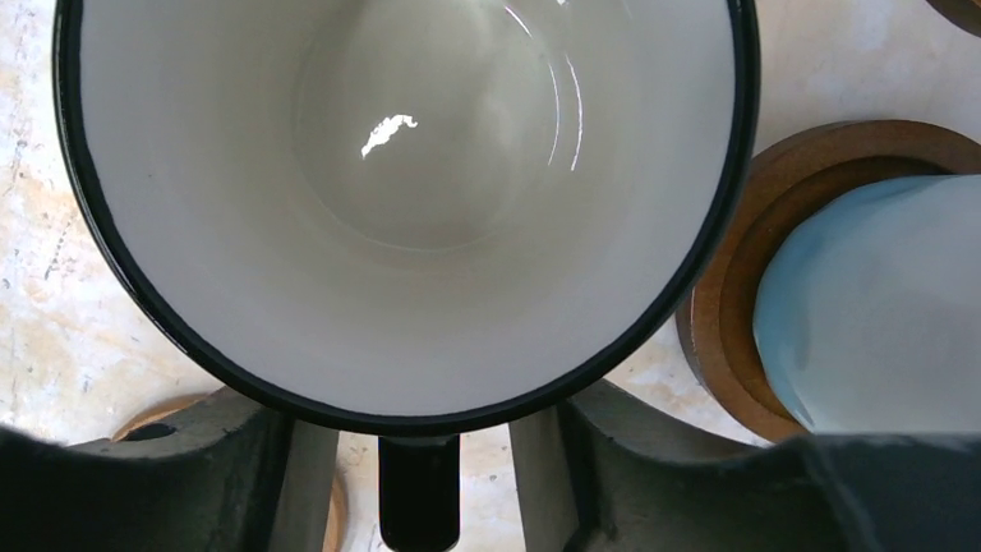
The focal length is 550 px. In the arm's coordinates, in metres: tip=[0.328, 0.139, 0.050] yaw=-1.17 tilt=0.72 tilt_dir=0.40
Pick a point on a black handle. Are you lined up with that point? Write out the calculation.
Black handle: pixel (419, 502)
Where the gripper would land if lowered straight down: (426, 295)
Error right in the image ≈ 0.000 m
Error up in the image ≈ -0.021 m
Image right, in the arm's axes = (cos(yaw), sin(yaw)) = (cos(-1.17), sin(-1.17)) = (0.390, -0.921)
Image up, in the arm's axes = (-sin(yaw), cos(yaw)) = (0.921, 0.390)
Move = error right × image right + error up × image up = 0.000 × (0.390, -0.921) + (-0.021) × (0.921, 0.390) = (-0.019, -0.008) m
New position = tip + move = (0.328, 0.139) + (-0.019, -0.008) = (0.309, 0.131) m
Distance to move = √((-0.019)² + (-0.008)²) = 0.021 m
Lined up (within 0.02 m)? 0.021 ≥ 0.02, so no
